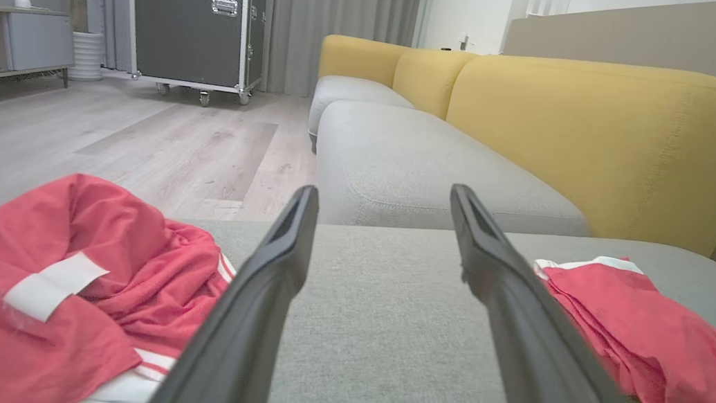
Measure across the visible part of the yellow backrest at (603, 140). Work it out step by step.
Actual size ≈ 41.6 cm
Edges: (589, 226), (617, 64)
Size in the image = √((617 - 589)² + (226 - 64)²) = 164 px
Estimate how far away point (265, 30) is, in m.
3.142
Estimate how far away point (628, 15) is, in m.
1.116
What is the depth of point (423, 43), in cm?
317.9
